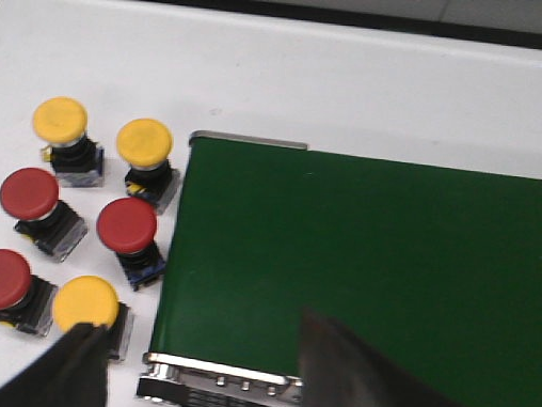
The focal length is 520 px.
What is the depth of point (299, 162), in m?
0.344
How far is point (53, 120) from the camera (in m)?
0.360
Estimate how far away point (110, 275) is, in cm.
38.9
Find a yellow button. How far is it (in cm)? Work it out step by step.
Location: (59, 120)
Endpoints: (33, 120), (86, 120)
Span in the image = 86 - 33 = 53 px
Actual span: about 3.7 cm
Distance = focal length * actual span / span in the image = 520 * 3.7 / 53 = 36.3 cm
